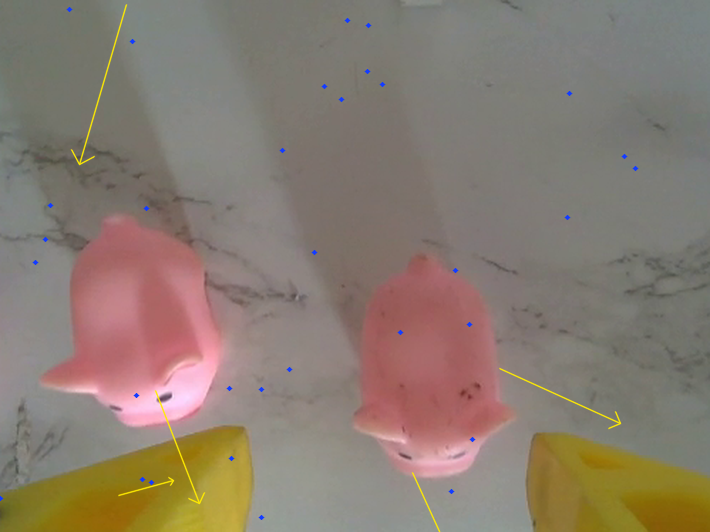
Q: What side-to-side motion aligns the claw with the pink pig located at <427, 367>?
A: Right by 0.3 inches
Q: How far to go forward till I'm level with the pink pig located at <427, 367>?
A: 1.0 inches
